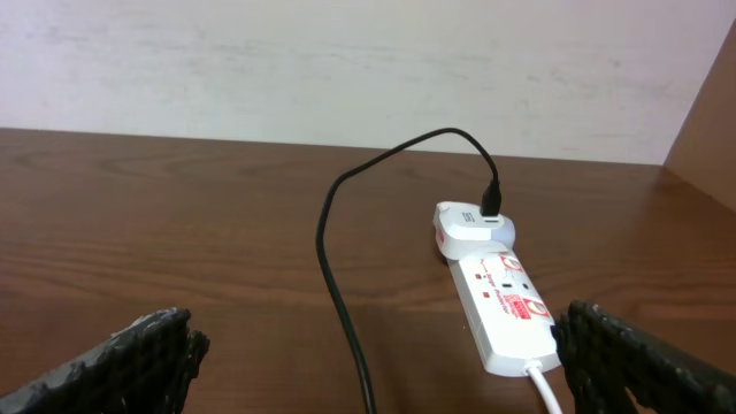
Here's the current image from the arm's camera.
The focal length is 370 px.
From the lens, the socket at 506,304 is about 301 mm away.
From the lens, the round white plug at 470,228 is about 339 mm away.
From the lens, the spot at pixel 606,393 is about 80 mm away.
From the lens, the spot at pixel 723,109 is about 534 mm away.
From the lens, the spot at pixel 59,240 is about 369 mm away.
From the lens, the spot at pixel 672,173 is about 611 mm away.
